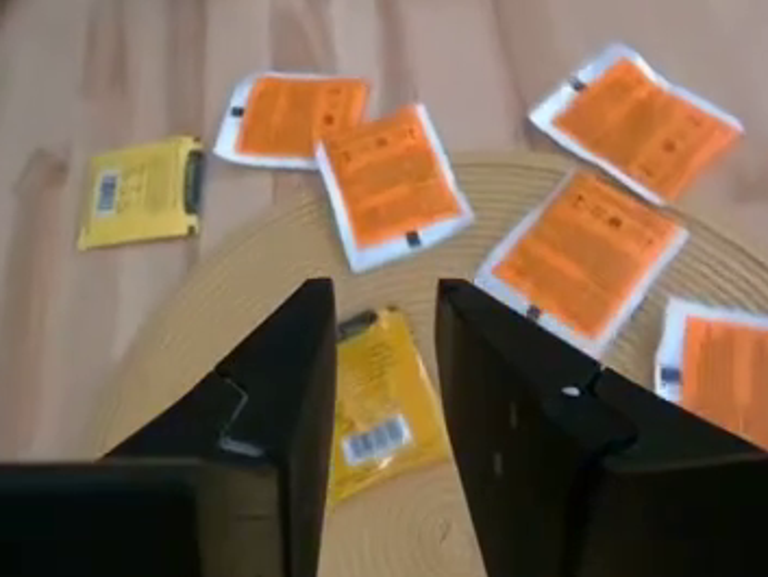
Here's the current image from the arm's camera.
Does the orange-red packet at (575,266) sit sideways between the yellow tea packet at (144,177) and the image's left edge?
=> no
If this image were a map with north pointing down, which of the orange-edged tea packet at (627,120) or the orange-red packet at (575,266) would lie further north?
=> the orange-red packet
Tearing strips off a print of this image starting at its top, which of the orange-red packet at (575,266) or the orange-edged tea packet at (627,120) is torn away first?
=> the orange-edged tea packet
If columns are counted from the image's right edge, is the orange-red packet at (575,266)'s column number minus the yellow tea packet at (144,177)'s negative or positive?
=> negative
